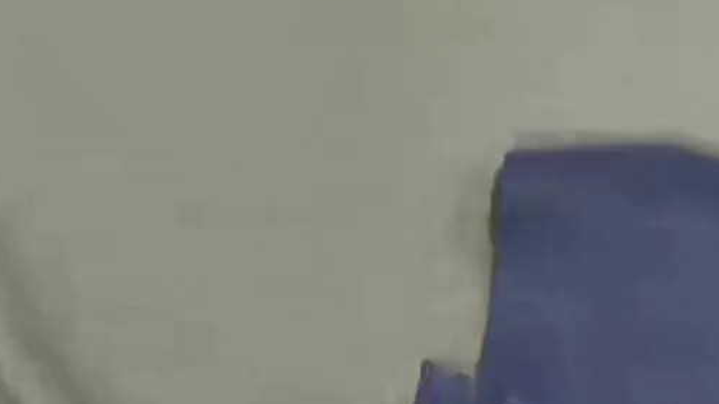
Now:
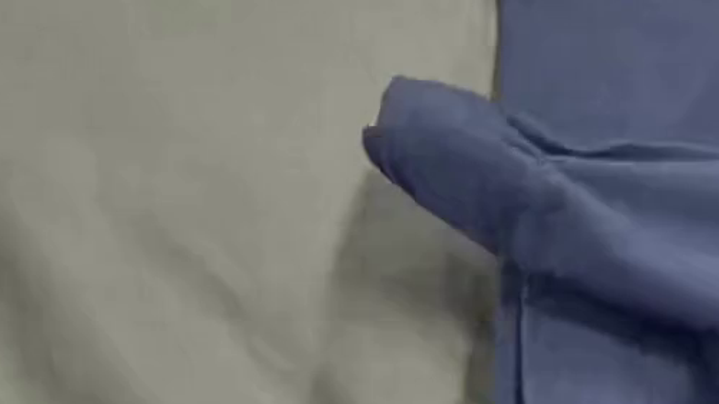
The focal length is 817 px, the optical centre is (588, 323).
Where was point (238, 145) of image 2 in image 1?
[295, 392]
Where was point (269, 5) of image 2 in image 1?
[321, 280]
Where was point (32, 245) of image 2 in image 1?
out of view
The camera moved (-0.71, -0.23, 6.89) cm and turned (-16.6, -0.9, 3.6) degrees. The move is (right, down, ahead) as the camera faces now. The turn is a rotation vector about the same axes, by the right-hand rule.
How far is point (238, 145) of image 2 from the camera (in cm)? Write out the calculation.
In image 1: (295, 392)
Lens distortion: too large to triangulate
Estimated depth ~ 18.5 cm
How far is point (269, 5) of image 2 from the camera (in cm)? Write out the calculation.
In image 1: (321, 280)
Lens distortion: too large to triangulate
Estimated depth ~ 21.3 cm
